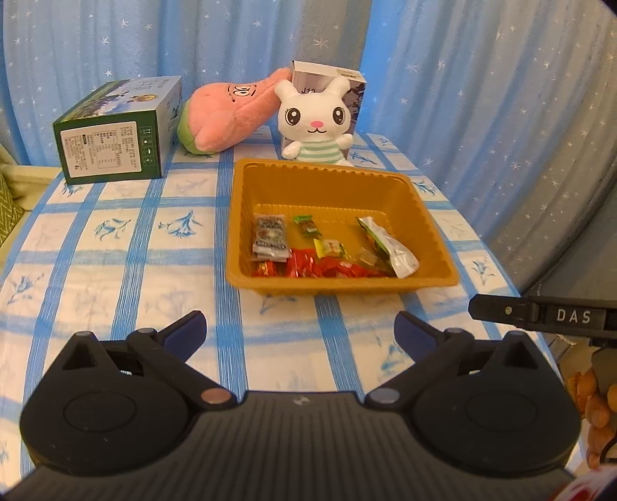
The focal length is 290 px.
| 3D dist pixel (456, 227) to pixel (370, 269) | 0.244 m |
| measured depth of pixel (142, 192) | 0.415 m |
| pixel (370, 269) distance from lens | 0.371 m |
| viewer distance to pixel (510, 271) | 1.082 m |
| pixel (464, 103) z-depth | 0.635 m |
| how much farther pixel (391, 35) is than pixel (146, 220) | 0.194 m |
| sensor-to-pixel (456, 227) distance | 0.488 m |
